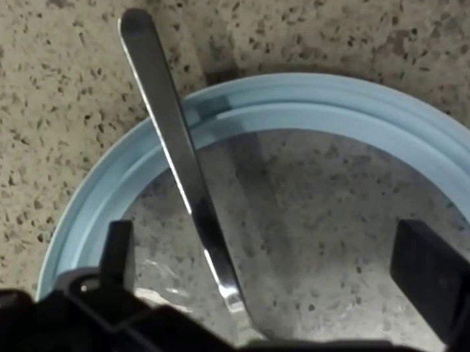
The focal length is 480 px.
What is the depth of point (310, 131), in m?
0.186
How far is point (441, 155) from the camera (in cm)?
17.3
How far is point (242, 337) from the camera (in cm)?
18.9
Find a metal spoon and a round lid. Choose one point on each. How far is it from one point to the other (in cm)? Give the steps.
Metal spoon: at (174, 133), depth ≈ 17.5 cm
Round lid: at (305, 90), depth ≈ 17.9 cm
Offset across the image ≈ 5.2 cm
Depth offset = 17.9 − 17.5 = 0.4 cm
Straight-line distance = √(offset across the image² + depth offset²) = √(5.2² + 0.4²) = 5.2 cm
